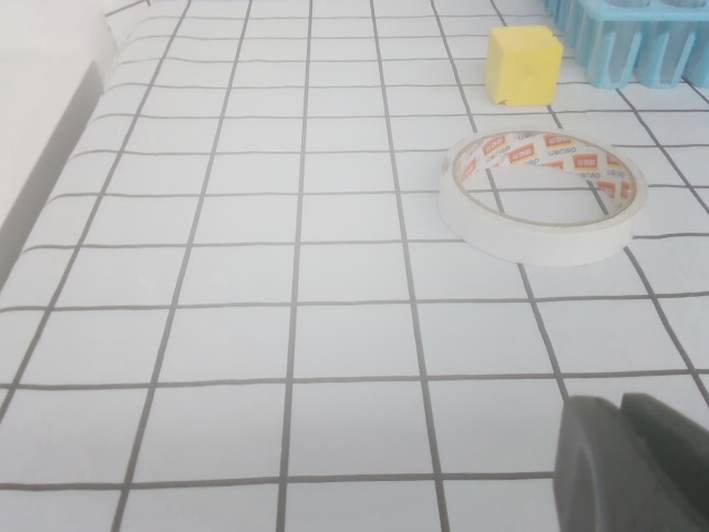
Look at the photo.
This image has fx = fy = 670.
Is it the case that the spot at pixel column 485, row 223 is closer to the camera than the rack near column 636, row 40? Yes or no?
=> Yes
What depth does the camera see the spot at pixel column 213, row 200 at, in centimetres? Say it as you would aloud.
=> Thirty-five centimetres
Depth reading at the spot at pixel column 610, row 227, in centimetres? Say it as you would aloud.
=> Thirty centimetres
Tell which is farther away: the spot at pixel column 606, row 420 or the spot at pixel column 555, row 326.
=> The spot at pixel column 555, row 326
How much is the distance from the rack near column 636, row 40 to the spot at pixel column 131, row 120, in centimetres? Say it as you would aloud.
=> Thirty-one centimetres
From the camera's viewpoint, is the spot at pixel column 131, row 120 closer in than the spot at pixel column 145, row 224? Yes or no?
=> No
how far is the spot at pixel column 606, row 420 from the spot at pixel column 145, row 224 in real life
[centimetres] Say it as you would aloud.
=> Twenty-seven centimetres
